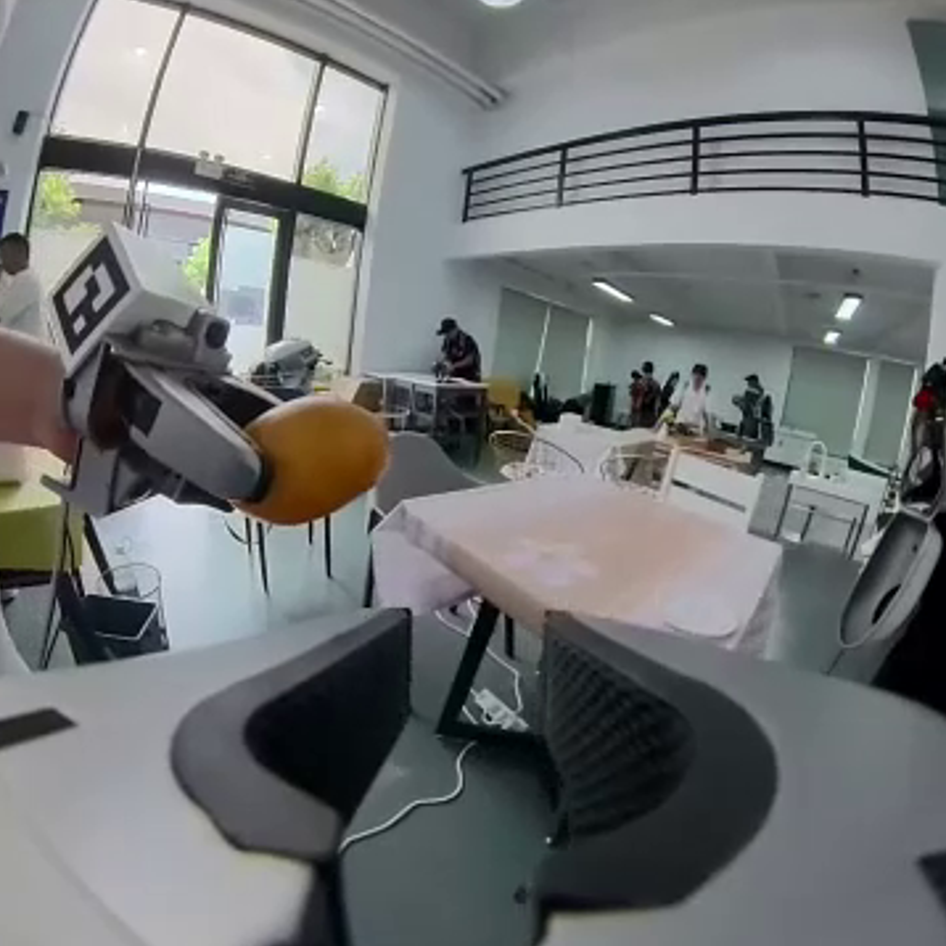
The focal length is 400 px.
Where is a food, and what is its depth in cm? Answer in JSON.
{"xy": [310, 458], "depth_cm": 18.5}
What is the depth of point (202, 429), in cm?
15.4
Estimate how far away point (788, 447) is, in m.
6.00
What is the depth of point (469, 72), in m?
4.25
